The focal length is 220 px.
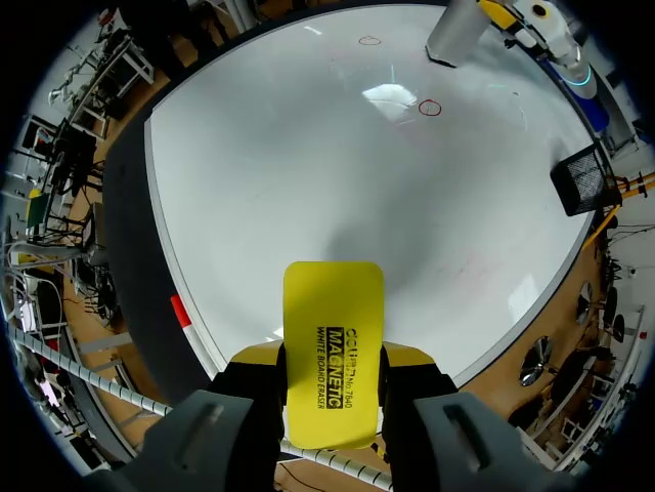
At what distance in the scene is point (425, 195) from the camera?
18.3cm

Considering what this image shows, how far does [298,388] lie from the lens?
0.279 feet

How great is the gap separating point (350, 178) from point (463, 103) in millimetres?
190

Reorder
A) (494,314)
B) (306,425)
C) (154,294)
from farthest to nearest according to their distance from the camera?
1. (154,294)
2. (494,314)
3. (306,425)

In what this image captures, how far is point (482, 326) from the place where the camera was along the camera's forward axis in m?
0.17

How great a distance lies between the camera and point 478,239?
17.6cm

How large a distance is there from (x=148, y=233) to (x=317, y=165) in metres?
0.23

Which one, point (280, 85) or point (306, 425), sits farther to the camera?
point (280, 85)

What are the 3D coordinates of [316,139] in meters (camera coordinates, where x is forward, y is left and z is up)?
(0.194, 0.016, 0.110)

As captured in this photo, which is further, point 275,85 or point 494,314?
point 275,85

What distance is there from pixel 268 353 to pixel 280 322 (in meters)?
0.10

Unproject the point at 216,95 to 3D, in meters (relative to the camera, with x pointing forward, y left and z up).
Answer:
(0.212, 0.164, 0.219)

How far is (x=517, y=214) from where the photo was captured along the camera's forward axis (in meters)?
0.17

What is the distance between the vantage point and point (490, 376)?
172 millimetres

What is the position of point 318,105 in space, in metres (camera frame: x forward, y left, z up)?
(0.198, 0.016, 0.160)

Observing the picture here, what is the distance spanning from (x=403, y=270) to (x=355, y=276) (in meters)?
0.09

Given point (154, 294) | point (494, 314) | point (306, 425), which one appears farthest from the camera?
point (154, 294)

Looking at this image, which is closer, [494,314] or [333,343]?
[333,343]

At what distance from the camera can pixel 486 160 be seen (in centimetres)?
18.0

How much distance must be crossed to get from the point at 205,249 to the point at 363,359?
18.5 cm

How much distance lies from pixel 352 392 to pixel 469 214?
185mm

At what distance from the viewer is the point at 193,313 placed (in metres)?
0.19

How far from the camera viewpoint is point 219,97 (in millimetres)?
211
